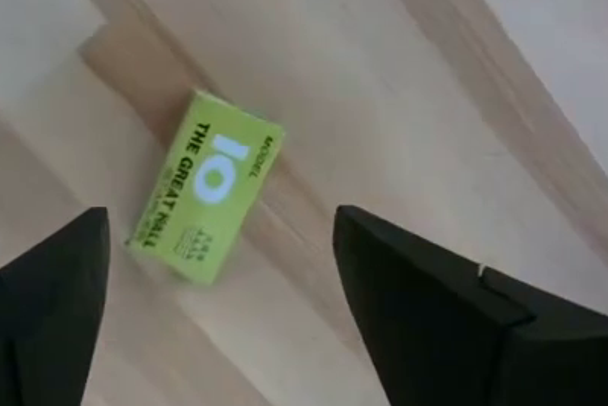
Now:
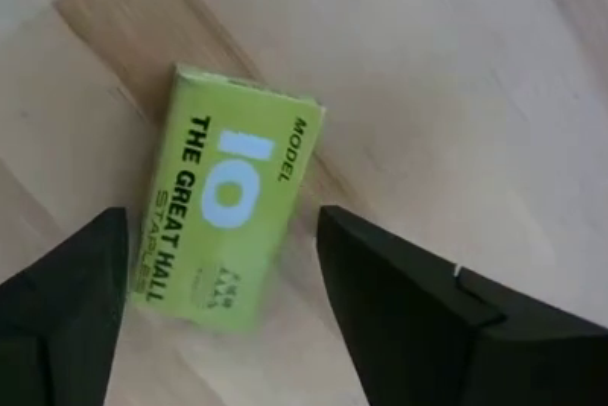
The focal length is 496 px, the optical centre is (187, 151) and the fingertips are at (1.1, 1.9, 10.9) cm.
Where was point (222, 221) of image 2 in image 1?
[207, 197]
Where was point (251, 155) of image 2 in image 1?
[233, 155]
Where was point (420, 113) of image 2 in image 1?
[341, 118]
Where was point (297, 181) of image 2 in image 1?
[262, 177]
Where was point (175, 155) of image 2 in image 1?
[182, 146]
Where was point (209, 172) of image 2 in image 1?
[202, 162]
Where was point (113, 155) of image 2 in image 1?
[125, 154]
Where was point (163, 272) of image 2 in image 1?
[159, 227]
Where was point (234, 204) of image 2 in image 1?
[217, 187]
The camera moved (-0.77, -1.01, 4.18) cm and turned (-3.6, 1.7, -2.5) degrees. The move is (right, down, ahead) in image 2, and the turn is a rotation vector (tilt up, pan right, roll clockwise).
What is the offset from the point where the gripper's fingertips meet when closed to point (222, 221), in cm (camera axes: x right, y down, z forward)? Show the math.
Match in image 1: (207, 197)
Lens distortion: small
Without the rotation = (207, 197) rotated by (3.6, -1.7, 2.5) degrees = (191, 166)
Parallax in y = 166 − 221 = -55 px
Pixels from centre = 166 − 151 = 15 px
Depth = (focal length × move down − pixels from centre × move ahead) / parallax = (496 × (-1.01) − 15 × 4.18) / (-55) = (-500.96 − 62.7) / (-55) = -563.66 / (-55) = 10.2 cm
Right of the camera = (x − centre x) × depth / focal length = (222 − 187) × 10.2 / 496 = 0.7 cm
Down from the camera = (y − centre y) × depth / focal length = (221 − 151) × 10.2 / 496 = 1.4 cm
Offset = (right, down, depth) − fingertips = (0.7, 1.4, 10.2) − (1.1, 1.9, 10.9) = (-0.4, -0.5, -0.7) cm
Between the fingers? yes
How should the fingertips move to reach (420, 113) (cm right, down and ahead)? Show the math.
Match in image 1: (341, 118)
Lens distortion: small
Without the rotation = (341, 118) rotated by (3.6, -1.7, 2.5) degrees = (328, 93)
Parallax in x = 328 − 420 = -92 px
Pixels from centre = 328 − 187 = 141 px
Depth = (focal length × move right − pixels from centre × move ahead) / parallax = (496 × (-0.77) − 141 × 4.18) / (-92) = (-381.92 − 589.38) / (-92) = -971.3 / (-92) = 10.6 cm
Right of the camera = (x − centre x) × depth / focal length = (420 − 187) × 10.6 / 496 = 5.0 cm
Down from the camera = (y − centre y) × depth / focal length = (113 − 151) × 10.6 / 496 = -0.8 cm
Offset = (right, down, depth) − fingertips = (5.0, -0.8, 10.6) − (1.1, 1.9, 10.9) = (3.9, -2.7, -0.3) cm
Between the fingers? no
